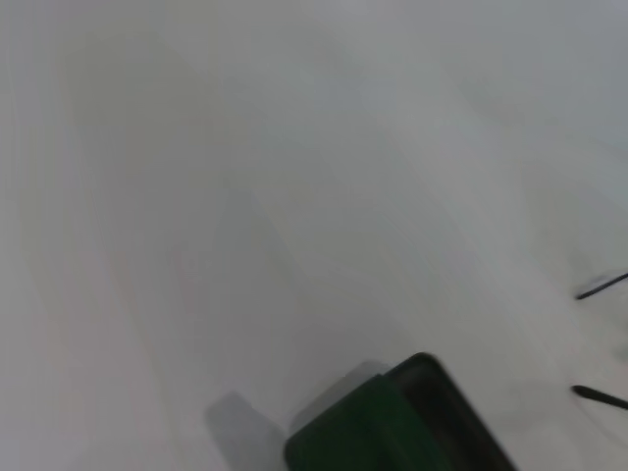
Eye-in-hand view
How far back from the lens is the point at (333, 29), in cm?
Close to 40.7 cm.
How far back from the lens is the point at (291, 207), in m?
Estimated at 0.313 m.
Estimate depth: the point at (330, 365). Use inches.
That's 10.9 in.
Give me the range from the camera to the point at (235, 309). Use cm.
Somewhere near 27.0 cm.
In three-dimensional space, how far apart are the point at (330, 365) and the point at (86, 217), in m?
I'd say 0.128 m.
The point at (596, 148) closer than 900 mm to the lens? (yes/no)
yes
